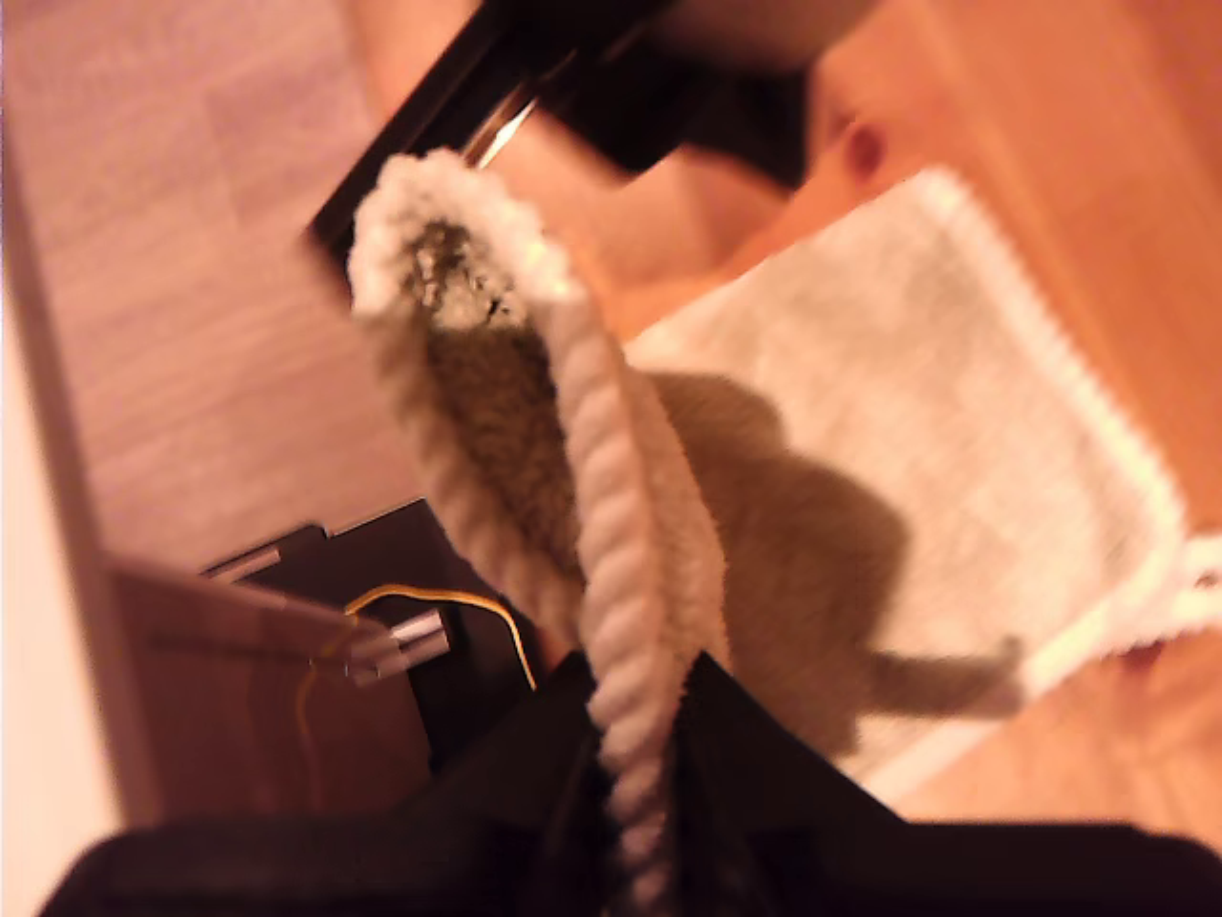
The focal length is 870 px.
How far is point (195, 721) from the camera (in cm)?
51.0
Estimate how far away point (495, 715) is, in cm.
89.5
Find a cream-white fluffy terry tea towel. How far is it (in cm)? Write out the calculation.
Pixel: (948, 516)
Opposite edges: (777, 256), (1029, 700)
Size in pixels = sqrt((1029 - 777)^2 + (700 - 256)^2) = 511 px
Physical size ≈ 13.9 cm
Depth = focal length * physical size / size in pixels = 870 * 13.9 / 511 = 23.7 cm
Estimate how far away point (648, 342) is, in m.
0.259
